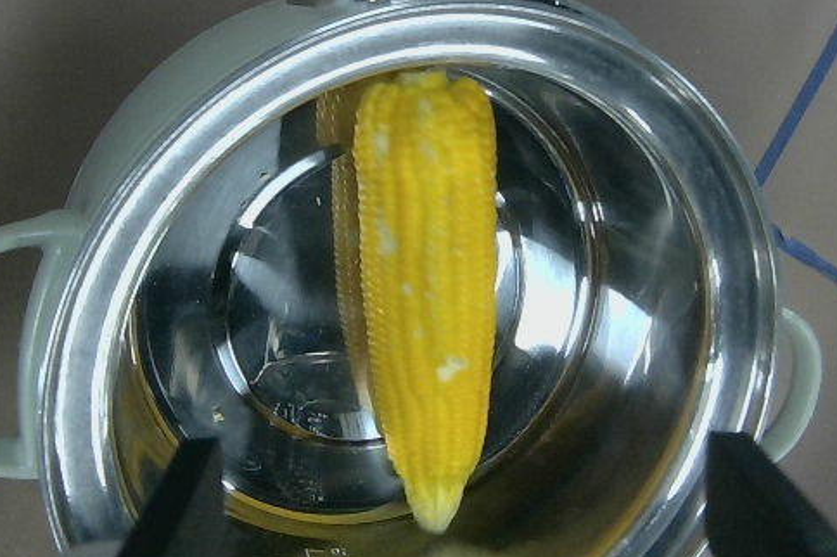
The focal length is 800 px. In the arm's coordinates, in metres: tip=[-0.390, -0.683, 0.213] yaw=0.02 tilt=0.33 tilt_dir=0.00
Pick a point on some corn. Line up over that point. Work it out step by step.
Corn: at (422, 146)
Where the gripper would land: (291, 264)
Gap right in the picture ≈ 0.035 m
Gap up in the picture ≈ 0.051 m
Picture right, in the arm's axes = (cos(yaw), sin(yaw)) = (cos(0.02), sin(0.02)) = (1.000, 0.020)
Picture up, in the arm's axes = (-sin(yaw), cos(yaw)) = (-0.020, 1.000)
Move = gap right × picture right + gap up × picture up = 0.035 × (1.000, 0.020) + 0.051 × (-0.020, 1.000) = (0.034, 0.052) m
New position = tip + move = (-0.390, -0.683) + (0.034, 0.052) = (-0.356, -0.631) m
Distance to move = √(0.034² + 0.052²) = 0.062 m
Lined up to begin with (within 0.02 m)? 0.062 ≥ 0.02, so no
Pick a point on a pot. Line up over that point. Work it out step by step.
Pot: at (180, 315)
Where the gripper would land: (291, 264)
Gap right in the picture ≈ -0.044 m
Gap up in the picture ≈ -0.014 m
Picture right, in the arm's axes = (cos(yaw), sin(yaw)) = (cos(0.02), sin(0.02)) = (1.000, 0.020)
Picture up, in the arm's axes = (-sin(yaw), cos(yaw)) = (-0.020, 1.000)
Move = gap right × picture right + gap up × picture up = -0.044 × (1.000, 0.020) + (-0.014) × (-0.020, 1.000) = (-0.044, -0.015) m
New position = tip + move = (-0.390, -0.683) + (-0.044, -0.015) = (-0.434, -0.698) m
Distance to move = √((-0.044)² + (-0.015)²) = 0.046 m
Lined up to begin with (within 0.02 m)? 0.046 ≥ 0.02, so no
